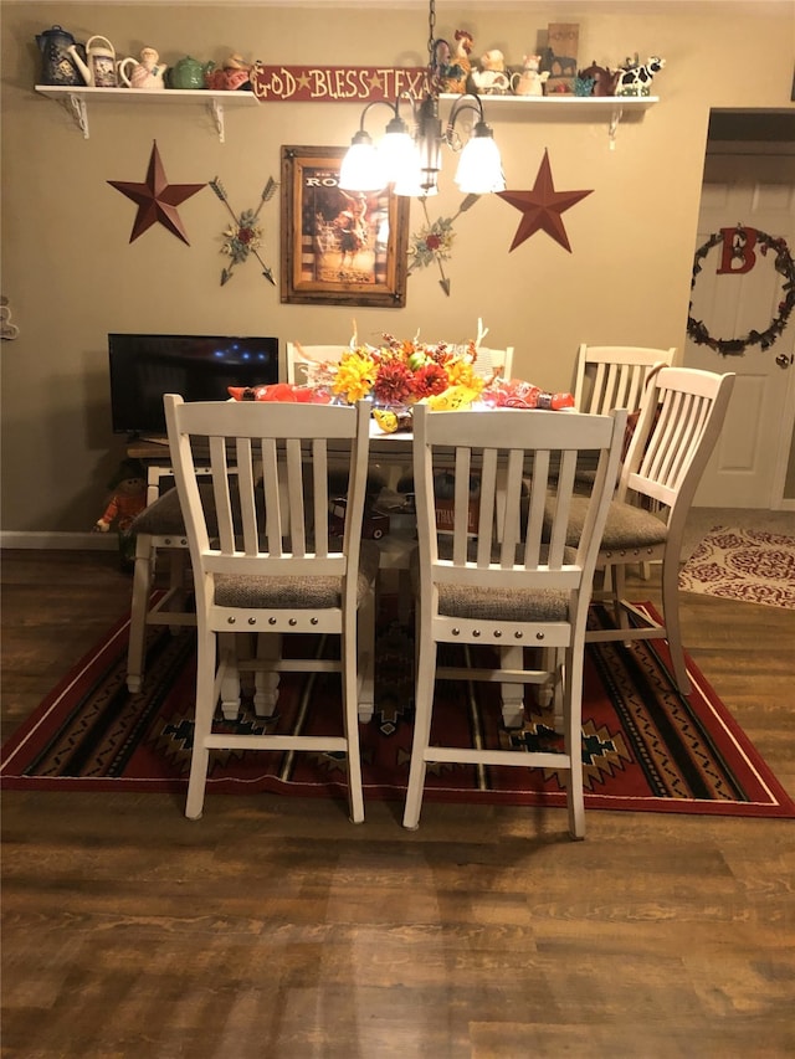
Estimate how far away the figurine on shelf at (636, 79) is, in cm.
336.5
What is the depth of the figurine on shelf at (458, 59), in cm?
340.6
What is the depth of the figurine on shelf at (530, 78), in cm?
340.0
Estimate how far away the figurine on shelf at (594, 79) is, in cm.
340.0
